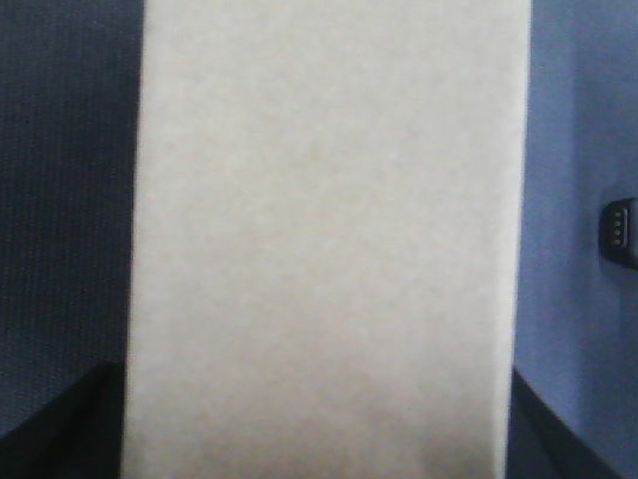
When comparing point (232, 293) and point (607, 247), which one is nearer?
point (232, 293)

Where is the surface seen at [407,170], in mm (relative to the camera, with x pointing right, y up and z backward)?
(11, 9, -75)

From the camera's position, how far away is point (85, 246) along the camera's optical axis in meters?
0.22

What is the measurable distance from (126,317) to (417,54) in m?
0.18

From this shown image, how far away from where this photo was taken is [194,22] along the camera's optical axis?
0.247ft

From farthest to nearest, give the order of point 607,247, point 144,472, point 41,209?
point 607,247 > point 41,209 > point 144,472

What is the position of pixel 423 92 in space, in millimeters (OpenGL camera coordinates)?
(13, 19, -76)

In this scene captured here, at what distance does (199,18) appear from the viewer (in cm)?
7.5

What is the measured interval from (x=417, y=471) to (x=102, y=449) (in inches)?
1.69

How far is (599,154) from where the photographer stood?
0.32 metres

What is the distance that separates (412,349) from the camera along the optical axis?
74 mm

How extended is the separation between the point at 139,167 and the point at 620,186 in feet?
1.00

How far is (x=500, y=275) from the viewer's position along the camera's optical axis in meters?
0.08

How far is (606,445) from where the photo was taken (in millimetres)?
310

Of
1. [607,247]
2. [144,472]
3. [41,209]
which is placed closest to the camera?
[144,472]

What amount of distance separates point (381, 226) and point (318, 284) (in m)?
0.01

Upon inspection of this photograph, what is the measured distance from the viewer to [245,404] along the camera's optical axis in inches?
2.86

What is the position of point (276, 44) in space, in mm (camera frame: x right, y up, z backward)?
(-5, 25, -76)

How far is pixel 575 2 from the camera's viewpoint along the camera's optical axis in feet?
1.02

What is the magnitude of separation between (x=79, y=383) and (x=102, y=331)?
0.473 ft

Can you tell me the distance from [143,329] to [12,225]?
0.534 ft

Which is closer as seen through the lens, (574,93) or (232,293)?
(232,293)

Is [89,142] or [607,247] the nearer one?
[89,142]
